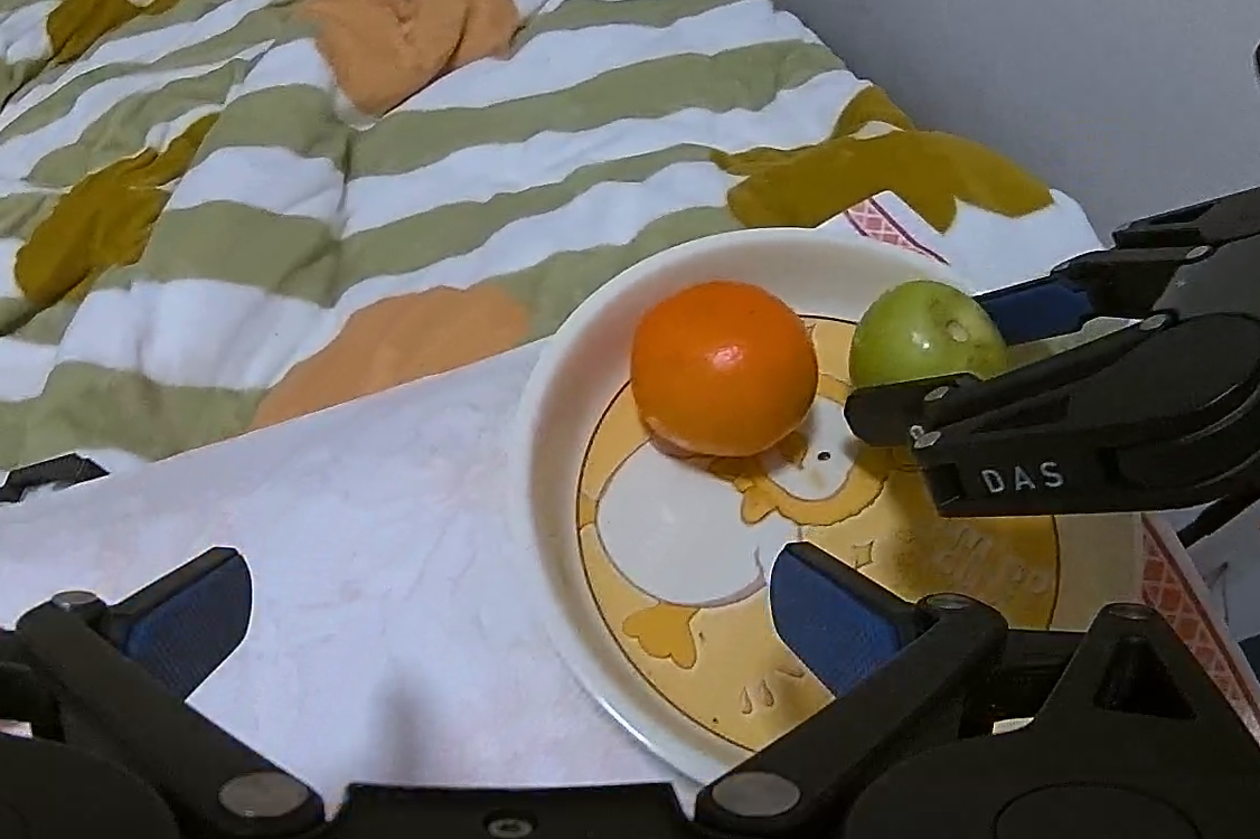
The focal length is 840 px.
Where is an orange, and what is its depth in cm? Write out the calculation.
Location: (721, 356)
Edge pixels: (723, 281), (723, 455)
Span in the image = 455 − 281 = 174 px
Real span ≈ 5.3 cm
Distance from the camera = focal length × real span ÷ span in the image = 840 × 5.3 ÷ 174 = 25.6 cm
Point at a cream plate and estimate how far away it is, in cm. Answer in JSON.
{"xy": [652, 553], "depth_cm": 24.1}
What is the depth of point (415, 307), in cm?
51.8
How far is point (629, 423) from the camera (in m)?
0.267
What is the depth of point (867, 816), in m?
0.055
